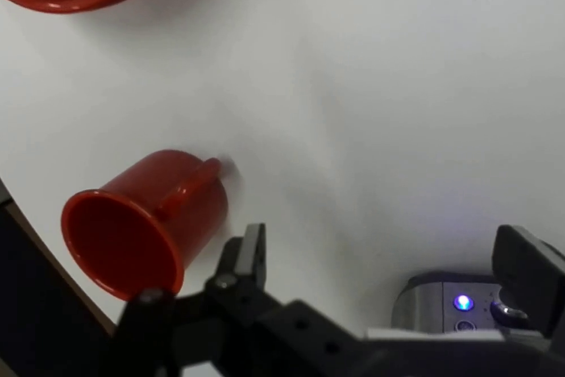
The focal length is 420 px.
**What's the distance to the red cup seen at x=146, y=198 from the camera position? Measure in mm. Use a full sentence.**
Relative to the camera, the red cup seen at x=146, y=198 sits at a depth of 258 mm.

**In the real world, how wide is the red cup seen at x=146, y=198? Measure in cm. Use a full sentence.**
The estimated width of the red cup seen at x=146, y=198 is 11.5 cm.

